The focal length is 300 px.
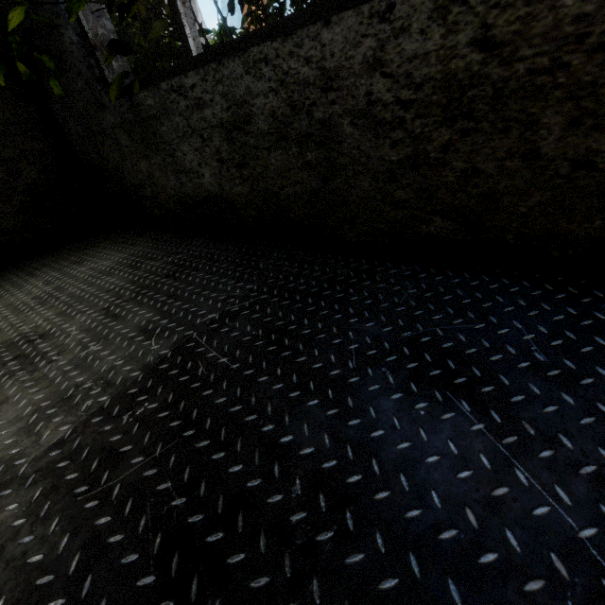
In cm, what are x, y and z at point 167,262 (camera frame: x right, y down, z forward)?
(-87, -26, 196)

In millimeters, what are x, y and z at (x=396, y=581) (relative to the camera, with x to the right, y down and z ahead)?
(163, 485, 525)

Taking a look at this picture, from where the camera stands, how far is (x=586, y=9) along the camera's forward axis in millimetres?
747

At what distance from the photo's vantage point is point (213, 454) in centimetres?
79

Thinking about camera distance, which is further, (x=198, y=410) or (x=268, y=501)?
(x=198, y=410)

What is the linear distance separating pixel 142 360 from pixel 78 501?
0.50 metres

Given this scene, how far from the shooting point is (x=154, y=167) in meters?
2.17

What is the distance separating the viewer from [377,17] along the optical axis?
0.99 meters

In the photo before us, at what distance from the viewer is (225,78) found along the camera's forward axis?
143cm

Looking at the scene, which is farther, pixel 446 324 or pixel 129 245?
pixel 129 245

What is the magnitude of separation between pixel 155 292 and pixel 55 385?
63 centimetres

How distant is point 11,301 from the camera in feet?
6.32

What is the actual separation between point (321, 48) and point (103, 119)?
1.89 meters

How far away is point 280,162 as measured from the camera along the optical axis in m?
1.52

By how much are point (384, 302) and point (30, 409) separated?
4.37 ft

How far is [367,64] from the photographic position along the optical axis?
1074 millimetres

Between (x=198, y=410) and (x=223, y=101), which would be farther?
(x=223, y=101)

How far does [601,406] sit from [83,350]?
5.73ft

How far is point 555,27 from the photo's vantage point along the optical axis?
79cm

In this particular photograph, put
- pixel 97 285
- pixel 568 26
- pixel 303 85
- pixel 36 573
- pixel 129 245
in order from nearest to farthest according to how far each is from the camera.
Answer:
1. pixel 36 573
2. pixel 568 26
3. pixel 303 85
4. pixel 97 285
5. pixel 129 245

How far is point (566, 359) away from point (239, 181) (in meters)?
1.67

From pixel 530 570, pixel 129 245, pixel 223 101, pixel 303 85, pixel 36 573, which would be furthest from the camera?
pixel 129 245

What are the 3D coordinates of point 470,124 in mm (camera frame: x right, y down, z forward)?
(555, -590, 1001)
